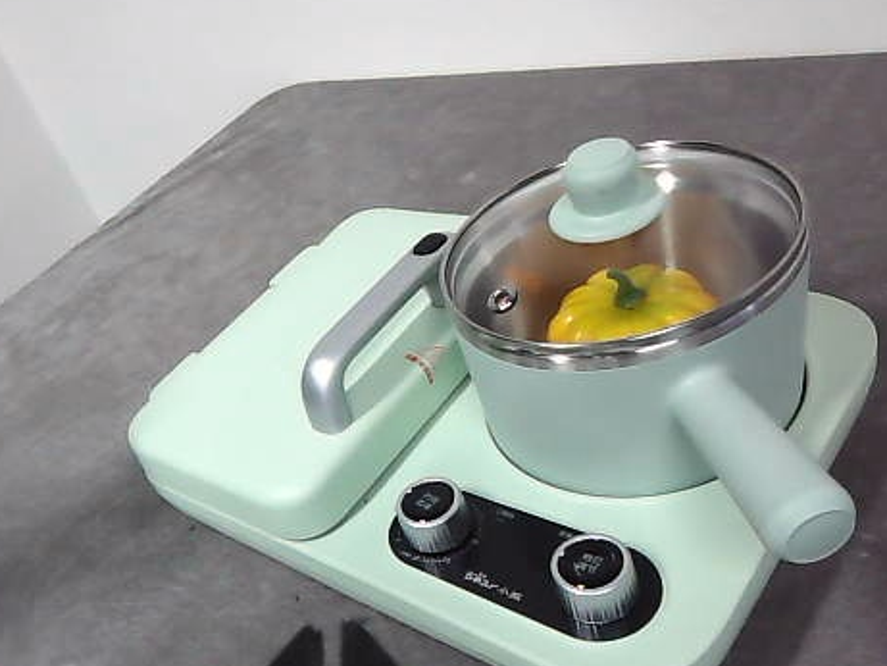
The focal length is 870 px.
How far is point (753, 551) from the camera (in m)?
0.36
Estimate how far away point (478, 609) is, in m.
0.39
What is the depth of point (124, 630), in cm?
52.8
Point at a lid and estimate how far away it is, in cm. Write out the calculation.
Position in the image: (710, 212)
Edge pixels: (449, 254), (805, 254)
Size in pixels = 805 - 449 = 356 px
Physical size ≈ 15.3 cm
Distance from the camera = focal length * physical size / size in pixels = 870 * 15.3 / 356 = 37.4 cm
